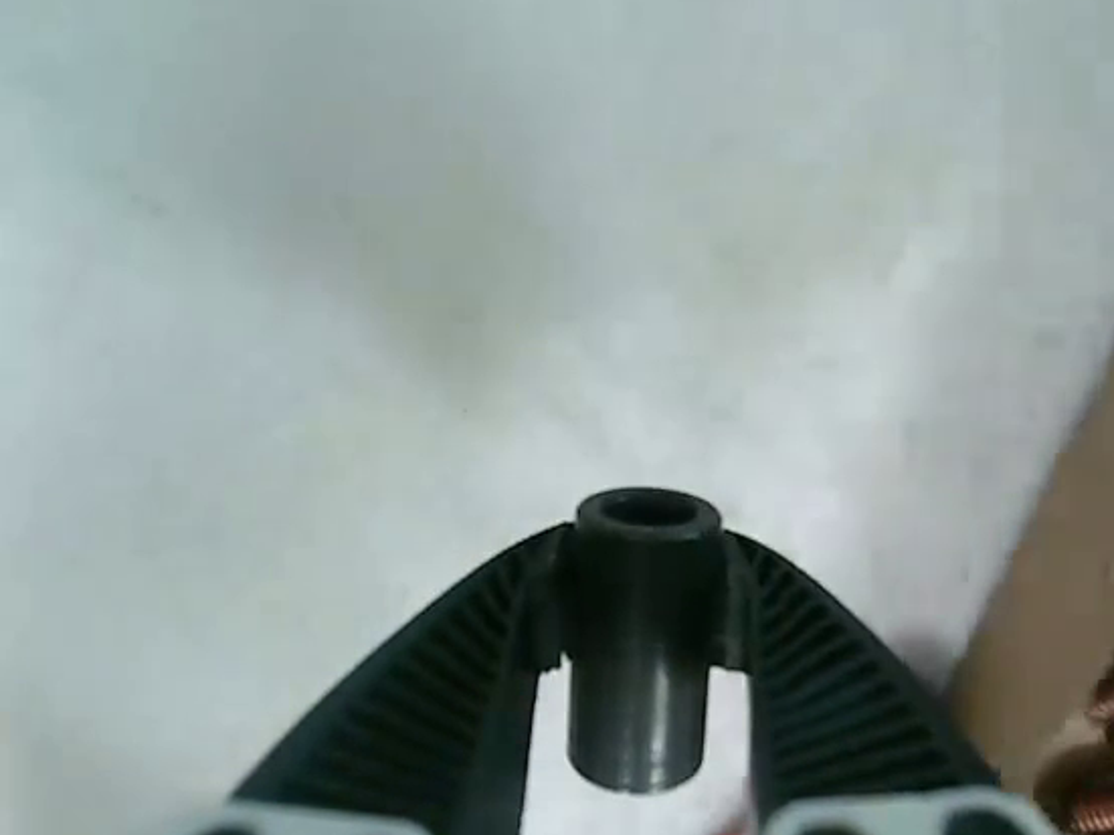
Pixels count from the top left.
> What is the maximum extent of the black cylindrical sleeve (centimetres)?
4.1
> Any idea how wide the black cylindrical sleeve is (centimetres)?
1.9
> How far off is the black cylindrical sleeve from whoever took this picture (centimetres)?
11.7
